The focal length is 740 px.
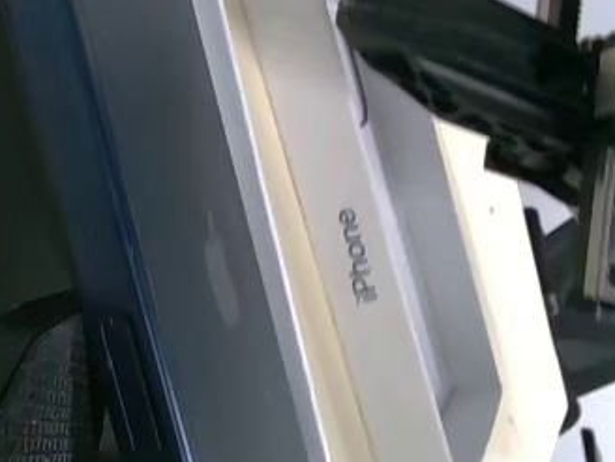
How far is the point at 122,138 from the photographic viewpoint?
0.294ft

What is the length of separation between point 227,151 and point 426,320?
0.185 meters

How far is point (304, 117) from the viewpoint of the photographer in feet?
0.774

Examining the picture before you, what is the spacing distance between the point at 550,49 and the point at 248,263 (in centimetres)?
11.2

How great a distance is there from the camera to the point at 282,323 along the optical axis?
0.584 feet

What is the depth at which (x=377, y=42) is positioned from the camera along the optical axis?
18.7 cm

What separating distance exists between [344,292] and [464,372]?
11.0 cm

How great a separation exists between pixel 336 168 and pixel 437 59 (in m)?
0.061

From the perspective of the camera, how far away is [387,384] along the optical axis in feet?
0.810

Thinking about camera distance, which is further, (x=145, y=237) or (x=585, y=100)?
(x=585, y=100)

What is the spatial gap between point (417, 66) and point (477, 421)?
0.575 feet

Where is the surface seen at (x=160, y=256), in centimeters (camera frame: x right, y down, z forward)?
(-1.8, 0.3, 9.2)

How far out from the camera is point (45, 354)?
0.255 feet

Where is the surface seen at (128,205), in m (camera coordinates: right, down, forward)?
(-0.021, -0.003, 0.086)

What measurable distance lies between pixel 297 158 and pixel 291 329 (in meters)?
0.075

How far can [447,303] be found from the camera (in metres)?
0.326

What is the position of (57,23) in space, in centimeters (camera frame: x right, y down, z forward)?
(-2.9, -2.4, 8.7)

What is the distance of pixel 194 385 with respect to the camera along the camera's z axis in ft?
0.307

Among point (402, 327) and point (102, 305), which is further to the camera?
point (402, 327)

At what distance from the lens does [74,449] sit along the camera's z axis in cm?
8.3

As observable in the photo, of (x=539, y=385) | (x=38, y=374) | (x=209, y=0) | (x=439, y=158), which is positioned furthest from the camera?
(x=539, y=385)

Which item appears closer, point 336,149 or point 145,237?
point 145,237

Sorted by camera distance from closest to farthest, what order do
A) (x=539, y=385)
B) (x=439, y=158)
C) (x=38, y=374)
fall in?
1. (x=38, y=374)
2. (x=439, y=158)
3. (x=539, y=385)
